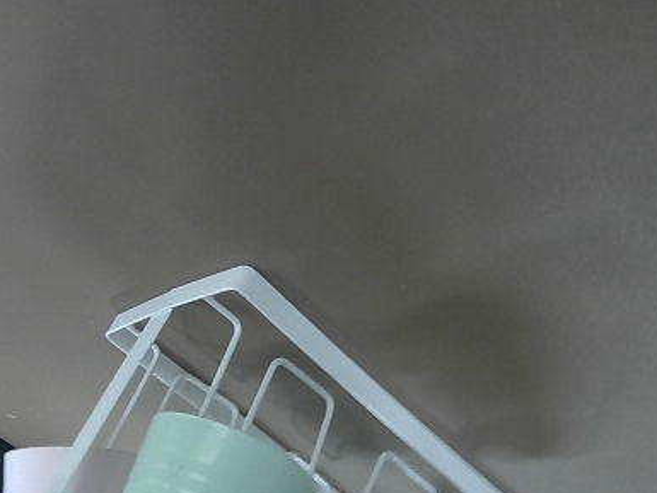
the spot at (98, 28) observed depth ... 26.0 cm
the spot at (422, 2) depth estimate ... 21.6 cm
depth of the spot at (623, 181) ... 24.7 cm
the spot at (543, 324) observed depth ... 32.6 cm
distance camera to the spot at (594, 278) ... 29.0 cm
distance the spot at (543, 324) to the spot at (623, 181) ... 9.4 cm
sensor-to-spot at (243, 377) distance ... 47.0 cm
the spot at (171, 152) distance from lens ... 30.5 cm
